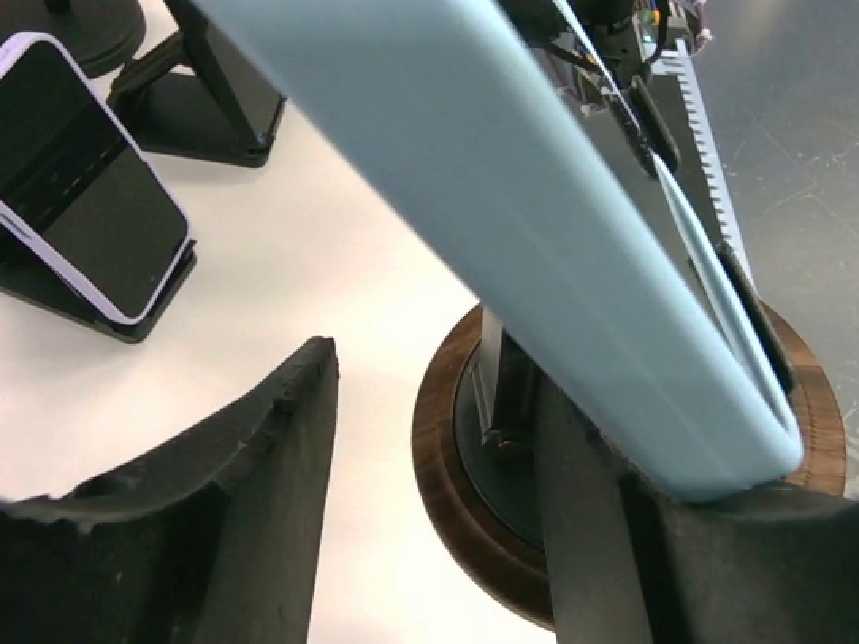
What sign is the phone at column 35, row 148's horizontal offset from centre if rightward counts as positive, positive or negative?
Negative

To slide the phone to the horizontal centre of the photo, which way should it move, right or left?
Right

